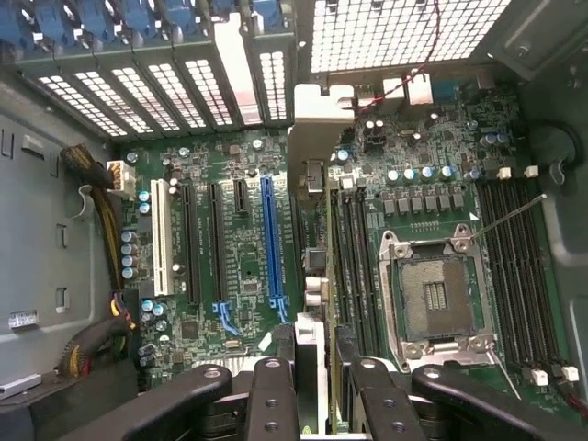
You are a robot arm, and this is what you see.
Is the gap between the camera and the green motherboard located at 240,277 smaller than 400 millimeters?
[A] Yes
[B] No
A

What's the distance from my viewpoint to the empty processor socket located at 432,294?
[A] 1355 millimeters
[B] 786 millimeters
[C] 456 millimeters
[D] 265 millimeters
D

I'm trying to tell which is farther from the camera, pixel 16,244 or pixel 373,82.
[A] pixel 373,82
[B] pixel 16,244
A

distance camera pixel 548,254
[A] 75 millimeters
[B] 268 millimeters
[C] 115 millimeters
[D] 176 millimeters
B

